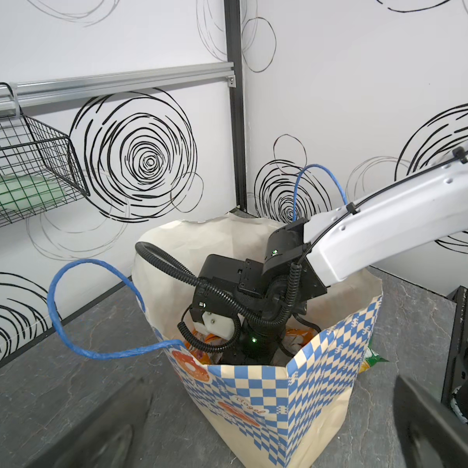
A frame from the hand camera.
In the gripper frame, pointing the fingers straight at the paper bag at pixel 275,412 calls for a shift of 0.2 in right and 6.6 in down.
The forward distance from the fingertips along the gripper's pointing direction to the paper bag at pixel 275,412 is 3.7 in.
